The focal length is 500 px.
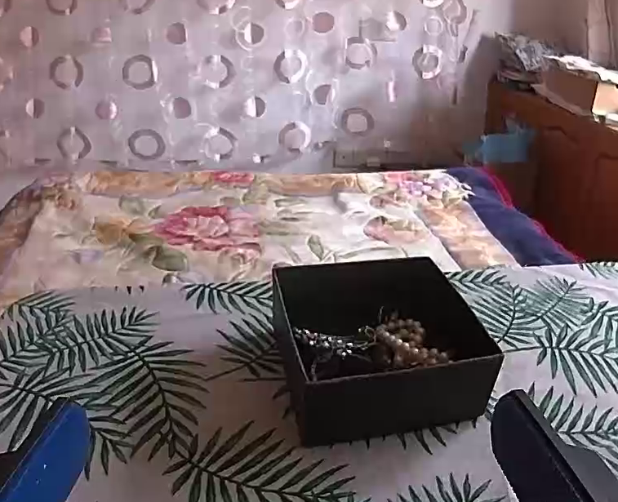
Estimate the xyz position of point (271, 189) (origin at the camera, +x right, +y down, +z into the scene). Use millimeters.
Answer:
(-108, -177, 1448)

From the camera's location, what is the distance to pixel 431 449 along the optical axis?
29.3 centimetres

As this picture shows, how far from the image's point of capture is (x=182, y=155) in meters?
2.139

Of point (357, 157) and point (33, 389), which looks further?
point (357, 157)

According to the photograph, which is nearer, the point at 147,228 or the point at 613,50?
the point at 147,228

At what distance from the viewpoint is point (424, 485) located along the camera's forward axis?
26.9cm

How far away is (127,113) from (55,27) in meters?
0.509

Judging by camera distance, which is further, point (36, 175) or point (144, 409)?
point (36, 175)

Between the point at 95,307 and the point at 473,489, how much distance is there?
33.9 centimetres

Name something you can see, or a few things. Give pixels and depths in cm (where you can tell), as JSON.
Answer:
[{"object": "floral blanket", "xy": [228, 224], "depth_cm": 124.6}, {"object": "pearl bead strand", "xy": [411, 344]}]

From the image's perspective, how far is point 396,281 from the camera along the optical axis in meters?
0.393

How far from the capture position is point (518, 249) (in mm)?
1174

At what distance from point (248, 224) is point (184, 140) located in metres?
1.034

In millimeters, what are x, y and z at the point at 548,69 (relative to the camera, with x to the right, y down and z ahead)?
(992, -748, 1814)

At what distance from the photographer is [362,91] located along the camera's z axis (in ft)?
7.050

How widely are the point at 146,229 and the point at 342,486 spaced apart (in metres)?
1.032

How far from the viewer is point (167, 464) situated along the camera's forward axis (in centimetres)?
27.5

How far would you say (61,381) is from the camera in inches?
12.97
